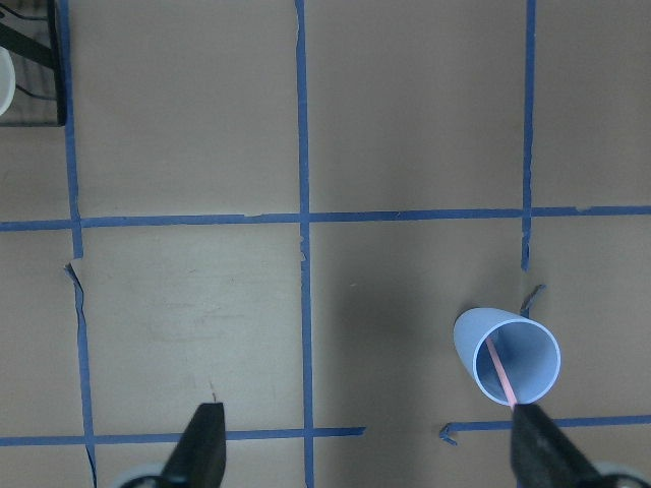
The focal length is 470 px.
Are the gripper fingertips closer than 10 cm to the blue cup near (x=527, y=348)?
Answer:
No
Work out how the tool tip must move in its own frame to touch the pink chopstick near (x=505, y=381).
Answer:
15.1 cm right, 9.8 cm down, 26.6 cm forward
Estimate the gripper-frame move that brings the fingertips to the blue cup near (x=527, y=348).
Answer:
18.6 cm right, 7.7 cm down, 30.2 cm forward
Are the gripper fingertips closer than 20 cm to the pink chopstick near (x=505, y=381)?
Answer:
No
